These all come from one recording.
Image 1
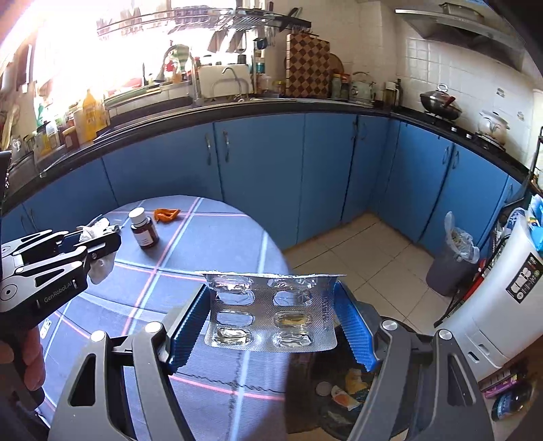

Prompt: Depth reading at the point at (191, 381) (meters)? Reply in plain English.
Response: 0.174 m or so.

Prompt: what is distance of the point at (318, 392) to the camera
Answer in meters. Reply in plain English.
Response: The point at (318, 392) sits about 0.365 m away.

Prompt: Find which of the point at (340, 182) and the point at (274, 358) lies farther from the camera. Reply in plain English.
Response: The point at (340, 182) is deeper.

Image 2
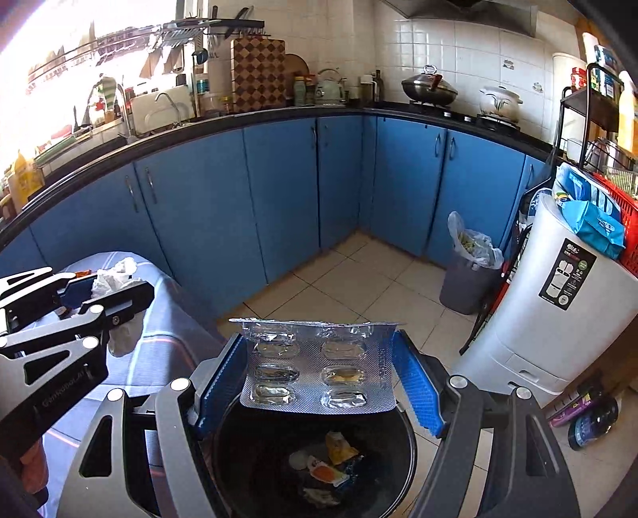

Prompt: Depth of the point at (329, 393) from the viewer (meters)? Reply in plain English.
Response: 0.109 m.

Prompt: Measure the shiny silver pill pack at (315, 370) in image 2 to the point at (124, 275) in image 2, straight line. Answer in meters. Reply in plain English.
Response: They're about 0.133 m apart.

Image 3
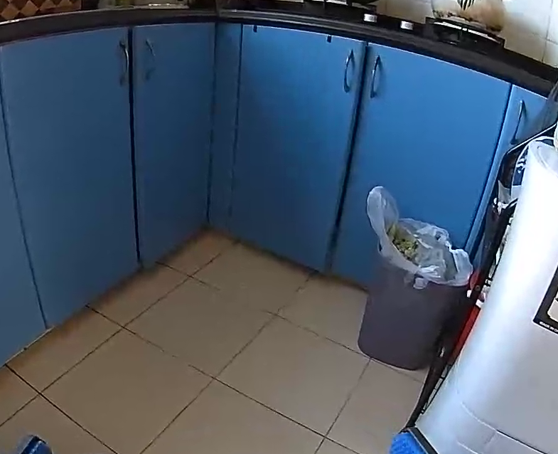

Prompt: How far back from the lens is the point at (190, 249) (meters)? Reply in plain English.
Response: About 1.456 m from the camera.

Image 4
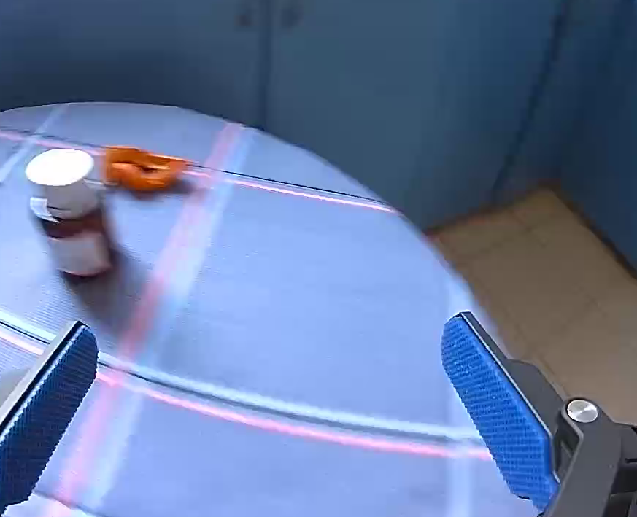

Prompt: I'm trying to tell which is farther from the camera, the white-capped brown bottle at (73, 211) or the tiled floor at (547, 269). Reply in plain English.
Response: The tiled floor is farther.

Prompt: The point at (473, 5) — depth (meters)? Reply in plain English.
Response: Maybe 0.661 m.

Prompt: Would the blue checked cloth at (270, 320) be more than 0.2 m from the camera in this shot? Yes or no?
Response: Yes.

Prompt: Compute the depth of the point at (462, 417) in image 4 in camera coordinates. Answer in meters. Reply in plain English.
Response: 0.215 m from the camera.

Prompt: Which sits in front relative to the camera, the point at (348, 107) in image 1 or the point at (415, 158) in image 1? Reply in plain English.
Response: The nearer one is the point at (348, 107) in image 1.

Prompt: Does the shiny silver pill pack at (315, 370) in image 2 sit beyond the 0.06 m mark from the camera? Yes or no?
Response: Yes.

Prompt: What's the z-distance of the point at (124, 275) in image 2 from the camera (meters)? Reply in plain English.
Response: 0.122 m from the camera.

